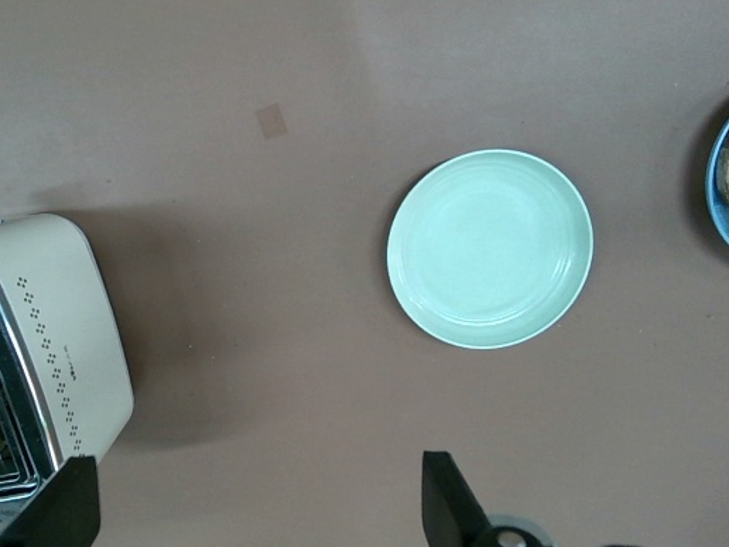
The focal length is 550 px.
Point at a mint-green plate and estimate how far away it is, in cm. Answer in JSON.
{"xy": [489, 239], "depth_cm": 54.8}
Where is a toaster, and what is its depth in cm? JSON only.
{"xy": [0, 301], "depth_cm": 40.0}
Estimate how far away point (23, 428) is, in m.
0.42
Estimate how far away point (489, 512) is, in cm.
62.5
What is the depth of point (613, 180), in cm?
53.6
